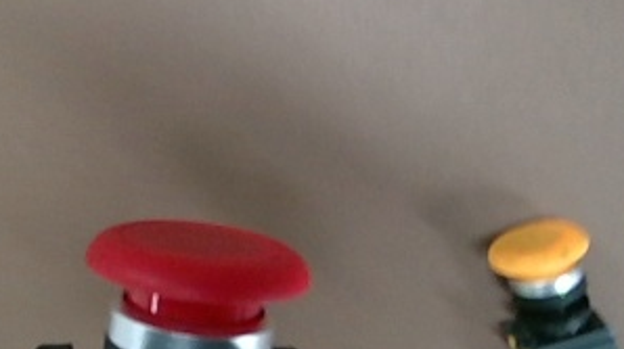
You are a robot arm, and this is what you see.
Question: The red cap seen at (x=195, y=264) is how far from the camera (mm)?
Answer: 144 millimetres from the camera.

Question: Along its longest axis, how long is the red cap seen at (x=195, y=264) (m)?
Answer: Roughly 0.039 metres.

